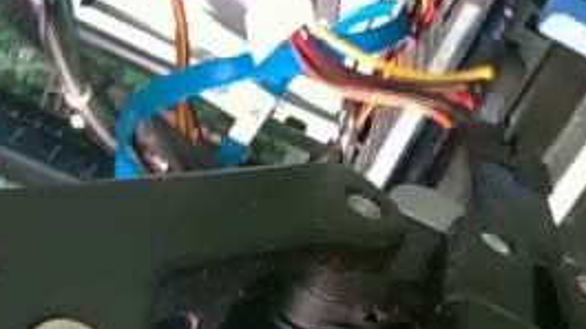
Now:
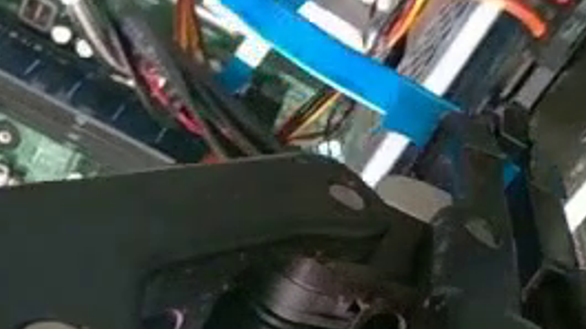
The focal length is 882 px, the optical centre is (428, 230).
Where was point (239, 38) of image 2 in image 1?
[232, 119]
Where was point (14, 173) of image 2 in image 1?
hidden
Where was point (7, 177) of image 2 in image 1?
hidden
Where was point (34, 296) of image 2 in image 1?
on the gripper
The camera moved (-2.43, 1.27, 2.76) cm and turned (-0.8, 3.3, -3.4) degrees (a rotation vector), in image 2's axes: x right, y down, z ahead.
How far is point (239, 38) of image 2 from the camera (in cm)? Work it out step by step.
Same point in image 1: (232, 119)
Lens distortion: small
Corrected for the turn = (232, 119) rotated by (0.8, -3.3, 3.4) degrees = (185, 92)
Parallax in x = 185 - 239 = -54 px
Pixels from centre = 185 - 428 = -243 px
Depth = (focal length * move right - pixels from centre * move ahead) / parallax = (882 * (-2.43) - (-243) * 2.76) / (-54) = (-2143.26 - (-670.68)) / (-54) = -1472.58 / (-54) = 27.3 cm
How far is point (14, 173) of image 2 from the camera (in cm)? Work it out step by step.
Same point in image 1: hidden, so can't triangulate
Depth by eye ~ 33.8 cm
